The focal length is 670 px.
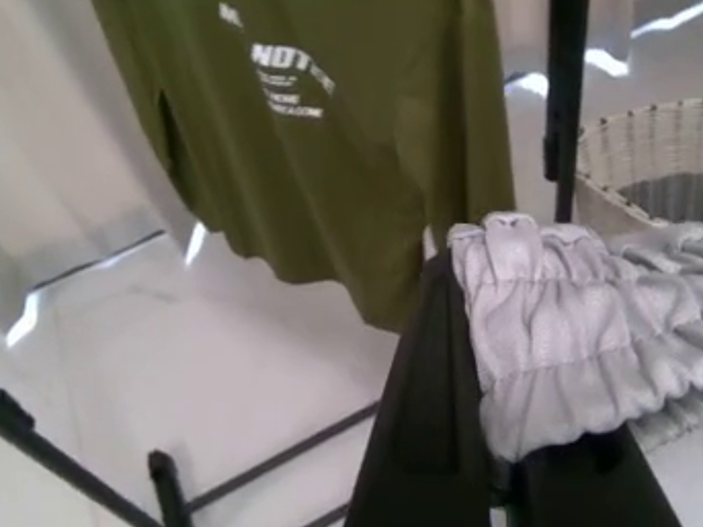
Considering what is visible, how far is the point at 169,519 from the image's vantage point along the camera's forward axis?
111.6cm

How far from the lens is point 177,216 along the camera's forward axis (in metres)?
1.51

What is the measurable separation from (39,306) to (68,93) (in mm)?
501

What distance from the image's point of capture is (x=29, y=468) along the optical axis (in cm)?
127.5

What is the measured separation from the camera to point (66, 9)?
1196 millimetres

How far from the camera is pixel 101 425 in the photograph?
131.0cm

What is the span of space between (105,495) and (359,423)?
450 mm

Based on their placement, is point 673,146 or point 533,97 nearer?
point 673,146

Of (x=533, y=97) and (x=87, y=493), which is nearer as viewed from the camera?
(x=87, y=493)

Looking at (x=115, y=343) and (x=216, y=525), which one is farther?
(x=115, y=343)

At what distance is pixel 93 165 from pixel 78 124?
10.1cm

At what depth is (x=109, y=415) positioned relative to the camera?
1.32 m

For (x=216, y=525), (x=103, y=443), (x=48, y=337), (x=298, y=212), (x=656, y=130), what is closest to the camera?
(x=298, y=212)

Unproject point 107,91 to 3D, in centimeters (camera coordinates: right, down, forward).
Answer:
(-44.9, -32.0, 130.2)

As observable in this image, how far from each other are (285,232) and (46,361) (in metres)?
0.89

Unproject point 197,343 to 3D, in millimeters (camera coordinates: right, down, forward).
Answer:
(-308, 164, 1392)

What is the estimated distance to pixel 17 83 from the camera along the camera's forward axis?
1272 millimetres

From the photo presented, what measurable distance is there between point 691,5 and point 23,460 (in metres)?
1.98

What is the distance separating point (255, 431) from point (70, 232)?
2.149 ft

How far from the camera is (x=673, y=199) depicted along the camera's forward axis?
1039mm

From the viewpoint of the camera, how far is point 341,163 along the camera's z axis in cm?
63.0

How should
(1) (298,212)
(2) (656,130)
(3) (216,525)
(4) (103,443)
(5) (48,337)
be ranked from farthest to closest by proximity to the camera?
(5) (48,337) → (4) (103,443) → (3) (216,525) → (2) (656,130) → (1) (298,212)

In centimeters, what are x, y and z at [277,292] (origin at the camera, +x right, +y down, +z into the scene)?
(-15.0, 6.2, 143.0)
